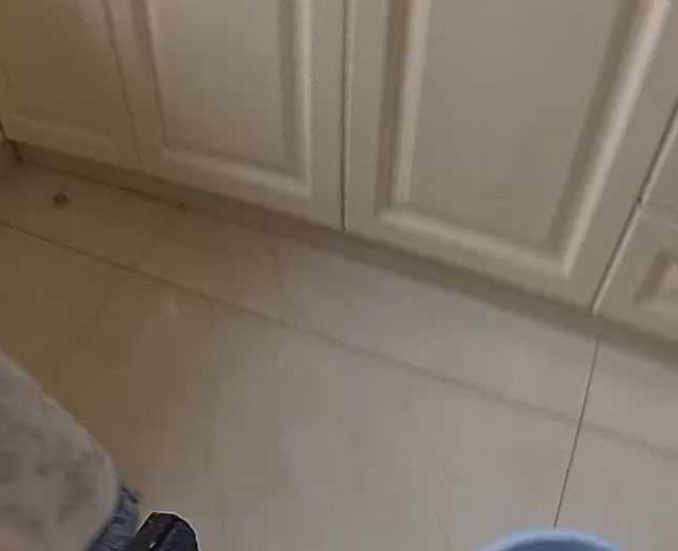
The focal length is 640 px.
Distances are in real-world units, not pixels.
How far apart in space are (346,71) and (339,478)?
1.792 ft

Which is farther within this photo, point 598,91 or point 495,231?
point 495,231

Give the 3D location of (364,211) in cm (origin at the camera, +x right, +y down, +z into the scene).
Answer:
(4.0, -10.2, 104.0)

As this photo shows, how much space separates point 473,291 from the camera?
3.456 feet

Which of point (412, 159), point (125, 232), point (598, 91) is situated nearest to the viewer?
point (598, 91)

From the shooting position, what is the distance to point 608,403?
2.993ft

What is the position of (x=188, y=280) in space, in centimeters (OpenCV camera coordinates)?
(-25.3, 0.6, 107.8)

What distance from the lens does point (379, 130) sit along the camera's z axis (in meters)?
0.90

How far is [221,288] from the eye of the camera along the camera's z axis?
106.3 cm

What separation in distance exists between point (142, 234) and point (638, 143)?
32.86 inches

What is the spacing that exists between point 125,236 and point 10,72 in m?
0.42

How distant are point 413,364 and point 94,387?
1.614 ft

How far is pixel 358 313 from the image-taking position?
102.8 cm

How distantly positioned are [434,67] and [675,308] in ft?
1.62

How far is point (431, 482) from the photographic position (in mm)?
847

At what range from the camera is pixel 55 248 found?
113.0 centimetres

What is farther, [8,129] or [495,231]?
[8,129]

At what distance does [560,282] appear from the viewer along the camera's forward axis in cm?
95.1

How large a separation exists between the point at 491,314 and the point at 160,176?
66.0 centimetres

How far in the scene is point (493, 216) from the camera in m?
0.92

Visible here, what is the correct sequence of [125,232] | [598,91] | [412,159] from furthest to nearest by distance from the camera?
1. [125,232]
2. [412,159]
3. [598,91]

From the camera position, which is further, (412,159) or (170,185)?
(170,185)

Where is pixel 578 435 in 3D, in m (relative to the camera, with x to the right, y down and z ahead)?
(0.343, 0.231, 0.881)
